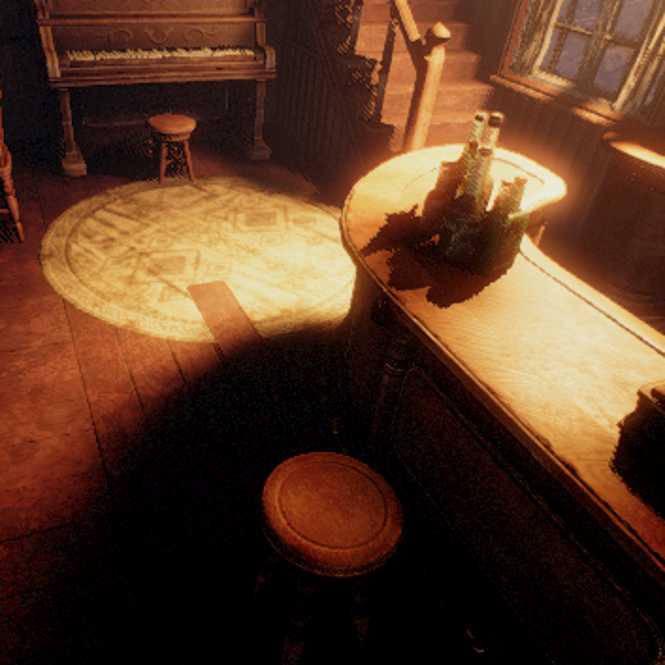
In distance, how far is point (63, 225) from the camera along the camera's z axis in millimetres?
4169

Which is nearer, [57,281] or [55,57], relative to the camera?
[57,281]

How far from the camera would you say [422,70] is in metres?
4.30

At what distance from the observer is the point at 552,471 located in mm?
1531

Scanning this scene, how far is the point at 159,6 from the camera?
501cm

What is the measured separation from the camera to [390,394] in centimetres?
232

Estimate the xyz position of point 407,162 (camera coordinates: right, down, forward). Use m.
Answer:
(0.35, -0.83, 3.11)

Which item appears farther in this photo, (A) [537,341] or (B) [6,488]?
(B) [6,488]

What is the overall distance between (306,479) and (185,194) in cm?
364

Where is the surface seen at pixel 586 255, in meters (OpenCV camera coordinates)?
(1.52, -0.46, 4.02)

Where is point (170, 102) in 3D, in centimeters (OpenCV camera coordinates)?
(-152, -211, 549)

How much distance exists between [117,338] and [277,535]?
2044 millimetres

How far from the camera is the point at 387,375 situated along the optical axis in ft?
7.51

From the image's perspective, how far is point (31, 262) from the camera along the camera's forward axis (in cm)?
374

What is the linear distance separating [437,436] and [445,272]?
1.93 ft

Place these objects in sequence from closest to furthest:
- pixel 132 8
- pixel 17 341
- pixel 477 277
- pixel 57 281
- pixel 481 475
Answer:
pixel 481 475 < pixel 477 277 < pixel 17 341 < pixel 57 281 < pixel 132 8

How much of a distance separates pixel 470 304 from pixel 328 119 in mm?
3952

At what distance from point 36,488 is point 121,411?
1.83 feet

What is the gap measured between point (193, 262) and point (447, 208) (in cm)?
206

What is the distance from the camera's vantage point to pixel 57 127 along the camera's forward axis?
5157mm

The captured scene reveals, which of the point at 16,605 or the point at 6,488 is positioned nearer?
the point at 16,605

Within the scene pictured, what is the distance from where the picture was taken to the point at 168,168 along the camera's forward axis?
5280 millimetres

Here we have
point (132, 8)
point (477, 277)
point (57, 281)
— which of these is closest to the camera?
point (477, 277)
